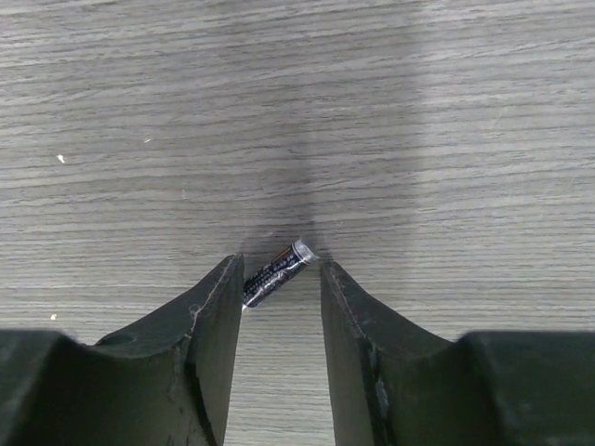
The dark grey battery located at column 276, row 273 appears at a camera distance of 5.9 in.
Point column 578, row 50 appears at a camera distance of 4.8 in.
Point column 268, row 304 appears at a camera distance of 6.3 in.
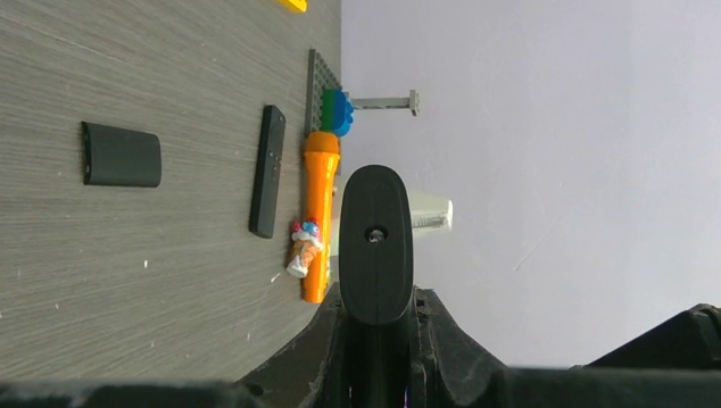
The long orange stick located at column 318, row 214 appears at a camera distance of 26.6 in.
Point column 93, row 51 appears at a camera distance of 13.1 in.
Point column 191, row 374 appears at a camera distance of 16.8 in.
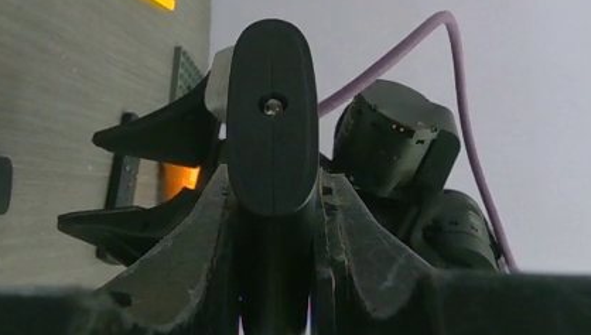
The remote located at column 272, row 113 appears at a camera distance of 3.8 in.
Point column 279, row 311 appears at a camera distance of 4.3 in.
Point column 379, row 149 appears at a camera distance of 14.3 in.
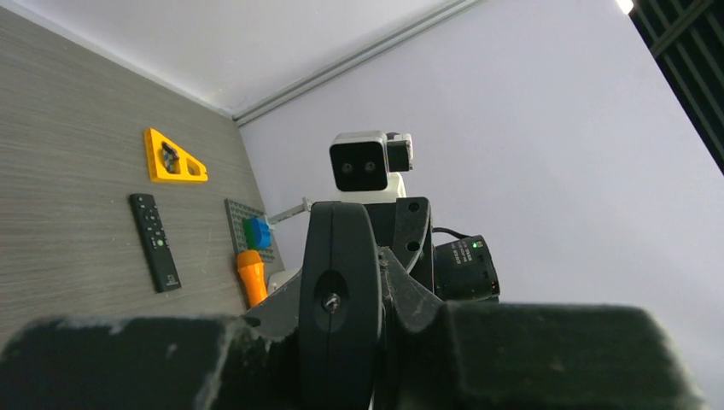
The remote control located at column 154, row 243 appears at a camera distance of 21.1 in.
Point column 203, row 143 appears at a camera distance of 30.9 in.
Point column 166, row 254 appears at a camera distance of 21.5 in.
